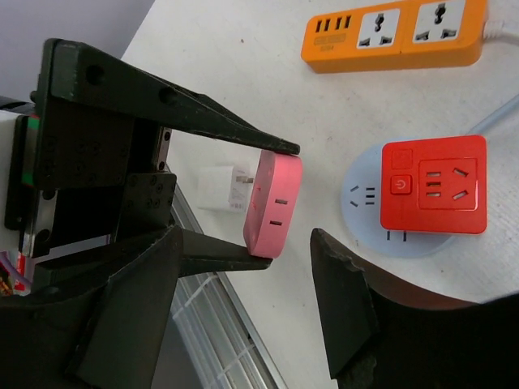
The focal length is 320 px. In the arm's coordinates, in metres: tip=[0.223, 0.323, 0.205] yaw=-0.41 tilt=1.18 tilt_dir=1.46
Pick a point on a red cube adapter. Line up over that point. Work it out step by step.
Red cube adapter: at (433, 177)
Spot straight below the gripper: (288, 239)
Offset right in the picture ~ 0.069 m
Offset up in the picture ~ 0.039 m
Picture right, in the arm's axes = (cos(yaw), sin(yaw)) = (cos(-0.41), sin(-0.41)) = (0.917, -0.399)
Picture up, in the arm's axes = (-sin(yaw), cos(yaw)) = (0.399, 0.917)
Move = offset right * picture right + offset up * picture up = 0.069 * (0.917, -0.399) + 0.039 * (0.399, 0.917) = (0.079, 0.008) m
Target = tip + move = (0.223, 0.323) + (0.079, 0.008) = (0.302, 0.331) m
Length of the move = sqrt(0.079**2 + 0.008**2) = 0.079 m
Lined up before moving (within 0.02 m)? 0.079 >= 0.02, so no
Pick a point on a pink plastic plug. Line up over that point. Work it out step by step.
Pink plastic plug: at (278, 178)
Spot straight below the gripper: (288, 239)
Offset right in the picture ~ 0.003 m
Offset up in the picture ~ 0.032 m
Picture right, in the arm's axes = (cos(yaw), sin(yaw)) = (cos(-0.41), sin(-0.41)) = (0.917, -0.399)
Picture up, in the arm's axes = (-sin(yaw), cos(yaw)) = (0.399, 0.917)
Move = offset right * picture right + offset up * picture up = 0.003 * (0.917, -0.399) + 0.032 * (0.399, 0.917) = (0.016, 0.028) m
Target = tip + move = (0.223, 0.323) + (0.016, 0.028) = (0.239, 0.351) m
Length of the move = sqrt(0.016**2 + 0.028**2) = 0.032 m
Lined up before moving (within 0.02 m)? 0.032 >= 0.02, so no
